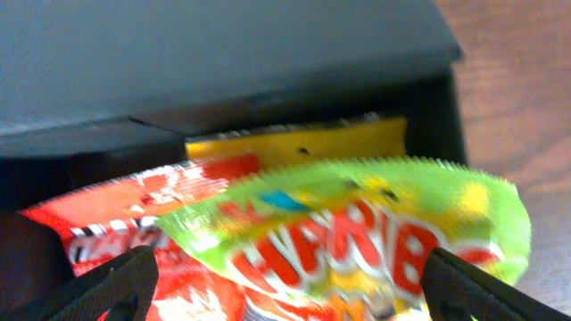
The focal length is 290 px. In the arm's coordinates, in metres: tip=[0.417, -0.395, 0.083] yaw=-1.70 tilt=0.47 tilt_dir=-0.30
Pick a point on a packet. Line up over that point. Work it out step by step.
Packet: pixel (322, 232)
Going straight down, the gripper lands at: (283, 258)
Offset right in the picture: about 0.014 m
Offset up in the picture: about 0.009 m
Picture right, in the arm's axes = (cos(yaw), sin(yaw)) = (cos(-1.70), sin(-1.70)) = (-0.129, -0.992)
Picture up, in the arm's axes = (-sin(yaw), cos(yaw)) = (0.992, -0.129)
Move = offset right * picture right + offset up * picture up = 0.014 * (-0.129, -0.992) + 0.009 * (0.992, -0.129) = (0.007, -0.015) m
New position = tip + move = (0.417, -0.395) + (0.007, -0.015) = (0.424, -0.410) m
Distance to move = sqrt(0.007^2 + (-0.015)^2) = 0.017 m
Lined up before moving (within 0.02 m)? 0.017 < 0.02, so yes
